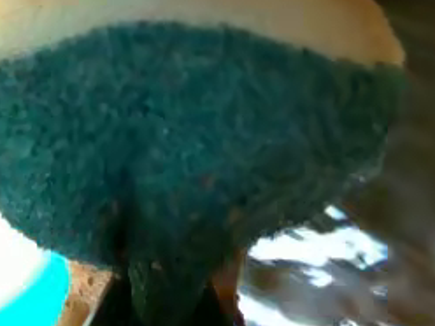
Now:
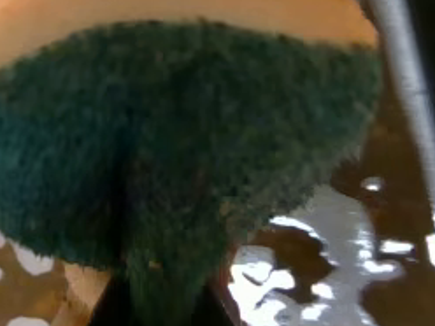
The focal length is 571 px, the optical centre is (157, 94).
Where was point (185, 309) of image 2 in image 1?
on the gripper
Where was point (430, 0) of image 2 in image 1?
out of view
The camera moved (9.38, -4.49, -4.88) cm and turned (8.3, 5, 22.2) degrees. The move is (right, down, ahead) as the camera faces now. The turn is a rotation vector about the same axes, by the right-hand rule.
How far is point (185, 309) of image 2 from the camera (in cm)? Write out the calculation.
In image 1: it moves with the camera, so can't triangulate
Estimated depth ~ 7.6 cm
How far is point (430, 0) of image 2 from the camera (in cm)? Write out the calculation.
In image 1: out of view, so can't triangulate
Estimated depth ~ 15.3 cm
